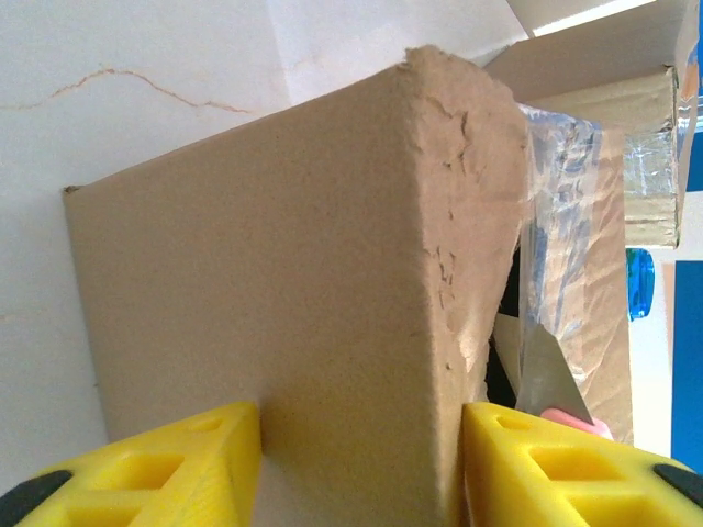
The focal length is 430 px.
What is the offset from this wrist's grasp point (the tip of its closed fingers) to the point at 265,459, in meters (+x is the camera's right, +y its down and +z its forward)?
(-0.021, 0.008, 0.001)

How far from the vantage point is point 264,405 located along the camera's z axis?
9.1cm

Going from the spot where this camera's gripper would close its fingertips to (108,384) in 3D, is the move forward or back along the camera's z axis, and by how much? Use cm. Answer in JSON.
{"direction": "forward", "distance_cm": 6.3}

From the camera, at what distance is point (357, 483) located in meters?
0.078

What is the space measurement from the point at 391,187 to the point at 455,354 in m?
0.029

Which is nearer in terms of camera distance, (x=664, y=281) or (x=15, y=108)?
(x=15, y=108)

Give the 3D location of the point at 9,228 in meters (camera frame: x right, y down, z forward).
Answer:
(-0.121, -0.012, 0.151)

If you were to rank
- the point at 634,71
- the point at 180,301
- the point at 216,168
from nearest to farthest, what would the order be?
the point at 216,168, the point at 180,301, the point at 634,71

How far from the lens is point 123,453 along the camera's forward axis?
2.73 inches

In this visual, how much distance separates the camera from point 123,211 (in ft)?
0.412

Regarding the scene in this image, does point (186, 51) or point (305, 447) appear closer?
point (305, 447)

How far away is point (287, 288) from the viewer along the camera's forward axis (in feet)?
0.268

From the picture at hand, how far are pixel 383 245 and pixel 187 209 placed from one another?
0.056 metres

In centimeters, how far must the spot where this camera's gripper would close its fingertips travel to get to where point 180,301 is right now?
5.4

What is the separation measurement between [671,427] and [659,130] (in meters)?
0.557

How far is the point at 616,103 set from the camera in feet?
0.906

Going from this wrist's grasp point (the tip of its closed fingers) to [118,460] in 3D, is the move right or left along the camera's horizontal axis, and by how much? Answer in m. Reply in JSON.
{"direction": "left", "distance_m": 0.039}

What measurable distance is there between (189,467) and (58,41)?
0.174m

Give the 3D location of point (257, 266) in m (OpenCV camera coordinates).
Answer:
(-0.019, 0.001, 0.087)

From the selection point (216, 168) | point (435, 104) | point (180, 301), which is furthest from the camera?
point (180, 301)

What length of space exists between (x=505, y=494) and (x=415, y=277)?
37mm

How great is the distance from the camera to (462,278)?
2.83 inches

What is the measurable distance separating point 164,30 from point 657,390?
0.772 metres

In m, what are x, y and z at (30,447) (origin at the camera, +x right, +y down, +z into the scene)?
(-0.117, 0.067, 0.155)

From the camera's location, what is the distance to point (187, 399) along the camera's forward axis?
0.115m

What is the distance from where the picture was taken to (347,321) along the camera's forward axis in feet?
0.240

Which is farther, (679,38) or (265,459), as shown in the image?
(679,38)
